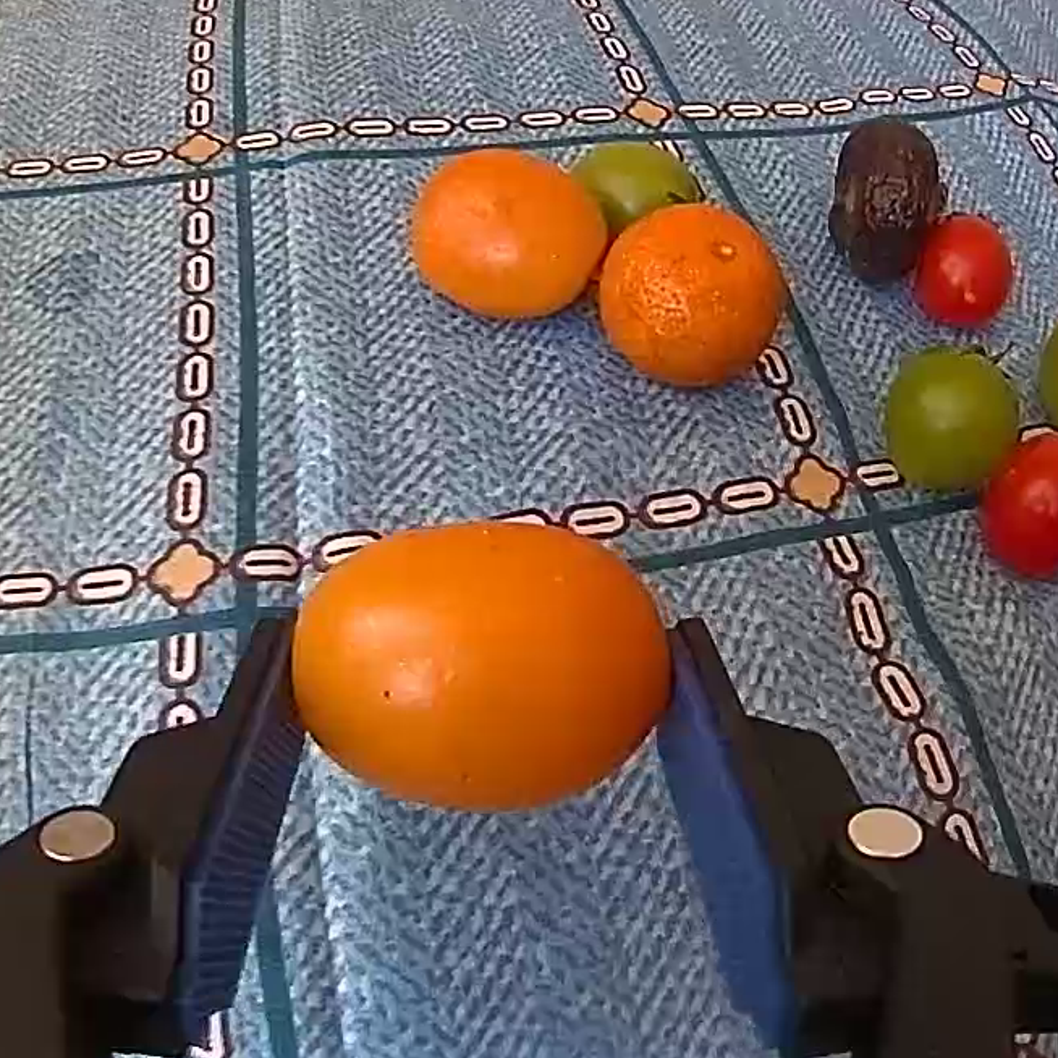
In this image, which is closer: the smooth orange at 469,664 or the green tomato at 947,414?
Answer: the smooth orange
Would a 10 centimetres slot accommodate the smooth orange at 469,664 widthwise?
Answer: yes
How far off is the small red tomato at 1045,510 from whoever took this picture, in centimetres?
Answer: 17.2 centimetres
